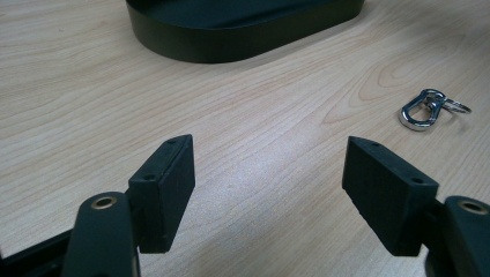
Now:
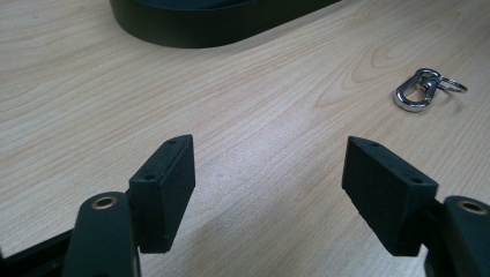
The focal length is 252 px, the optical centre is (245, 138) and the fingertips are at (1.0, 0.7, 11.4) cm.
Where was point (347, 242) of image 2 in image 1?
[351, 256]
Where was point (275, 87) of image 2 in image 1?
[285, 103]
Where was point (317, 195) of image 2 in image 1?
[323, 209]
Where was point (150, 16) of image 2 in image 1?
[168, 33]
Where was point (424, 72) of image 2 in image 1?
[429, 92]
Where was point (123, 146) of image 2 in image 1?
[139, 155]
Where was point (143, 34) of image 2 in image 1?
[160, 48]
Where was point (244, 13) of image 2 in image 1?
[256, 31]
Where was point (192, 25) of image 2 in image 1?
[206, 42]
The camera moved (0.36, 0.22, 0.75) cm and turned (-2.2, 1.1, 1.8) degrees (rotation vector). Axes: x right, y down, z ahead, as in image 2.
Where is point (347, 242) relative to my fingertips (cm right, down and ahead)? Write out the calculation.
Match in image 1: (351, 256)
Lens distortion: small
Without the rotation = (351, 256) rotated by (2.2, -1.1, -1.8) degrees = (347, 240)
Shift in y = 240 − 242 = -2 px, too small to triangulate
Depth by eye ≈ 11.9 cm
Right of the camera = (x − centre x) × depth ÷ focal length = (347 − 245) × 11.9 ÷ 252 = 4.8 cm
Down from the camera = (y − centre y) × depth ÷ focal length = (242 − 138) × 11.9 ÷ 252 = 4.9 cm
From the fingertips = (right, down, depth) − fingertips = (4.8, 4.9, 11.9) − (1.0, 0.7, 11.4) = (3.8, 4.2, 0.5) cm
Would the fingertips close on that exact spot? no
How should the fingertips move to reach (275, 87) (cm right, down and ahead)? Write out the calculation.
Match in image 1: (285, 103)
Lens distortion: small
Without the rotation = (285, 103) rotated by (2.2, -1.1, -1.8) degrees = (279, 92)
Shift in y = 92 − 87 = 5 px, too small to triangulate
Depth by eye ≈ 18.3 cm
Right of the camera = (x − centre x) × depth ÷ focal length = (275 − 245) × 18.3 ÷ 252 = 2.2 cm
Down from the camera = (y − centre y) × depth ÷ focal length = (87 − 138) × 18.3 ÷ 252 = -3.7 cm
From the fingertips = (right, down, depth) − fingertips = (2.2, -3.7, 18.3) − (1.0, 0.7, 11.4) = (1.2, -4.4, 6.9) cm
Would the fingertips close on that exact spot? no
